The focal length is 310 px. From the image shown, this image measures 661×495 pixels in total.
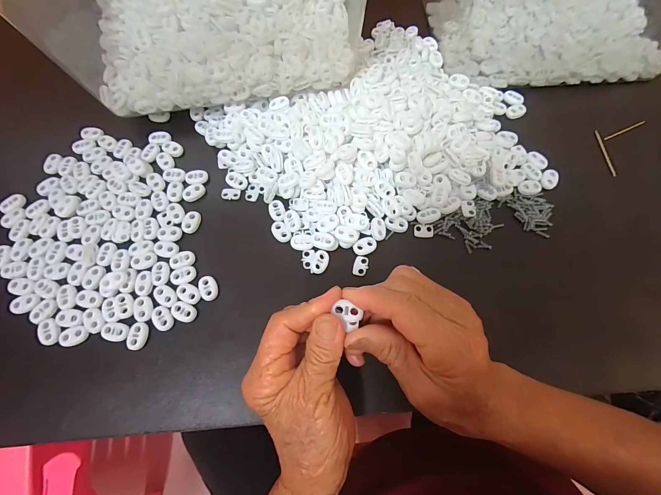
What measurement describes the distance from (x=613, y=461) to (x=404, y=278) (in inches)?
6.72

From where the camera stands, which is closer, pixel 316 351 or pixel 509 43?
pixel 316 351

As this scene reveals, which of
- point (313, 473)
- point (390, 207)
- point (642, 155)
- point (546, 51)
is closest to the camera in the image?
point (313, 473)

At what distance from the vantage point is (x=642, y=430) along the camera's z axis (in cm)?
20.8

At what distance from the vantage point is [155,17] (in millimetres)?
308

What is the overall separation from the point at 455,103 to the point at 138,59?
324 mm

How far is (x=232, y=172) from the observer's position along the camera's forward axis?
0.318 metres

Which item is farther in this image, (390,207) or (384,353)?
(390,207)

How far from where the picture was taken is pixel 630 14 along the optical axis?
14.88 inches

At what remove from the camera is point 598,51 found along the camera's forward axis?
1.164ft

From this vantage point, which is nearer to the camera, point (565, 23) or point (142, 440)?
point (565, 23)

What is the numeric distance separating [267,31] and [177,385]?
33.2 cm

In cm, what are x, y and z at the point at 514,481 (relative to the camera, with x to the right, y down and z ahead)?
(14.5, 18.4, 24.5)

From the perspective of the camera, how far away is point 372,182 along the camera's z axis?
0.301 metres

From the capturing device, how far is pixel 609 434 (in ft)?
0.662

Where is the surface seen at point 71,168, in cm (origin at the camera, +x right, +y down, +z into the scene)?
(-26.6, -8.1, 32.0)

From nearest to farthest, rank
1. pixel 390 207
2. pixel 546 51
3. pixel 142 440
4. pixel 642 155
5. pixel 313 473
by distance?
pixel 313 473 < pixel 390 207 < pixel 642 155 < pixel 546 51 < pixel 142 440

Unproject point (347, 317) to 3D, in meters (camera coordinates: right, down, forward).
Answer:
(0.011, 0.047, 0.207)

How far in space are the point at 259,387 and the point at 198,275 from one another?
0.135 m

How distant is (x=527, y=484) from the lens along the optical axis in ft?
0.789

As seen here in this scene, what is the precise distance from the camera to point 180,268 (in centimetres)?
28.4

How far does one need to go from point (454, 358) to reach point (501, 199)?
0.205m

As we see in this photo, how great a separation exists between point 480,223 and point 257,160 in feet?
0.755
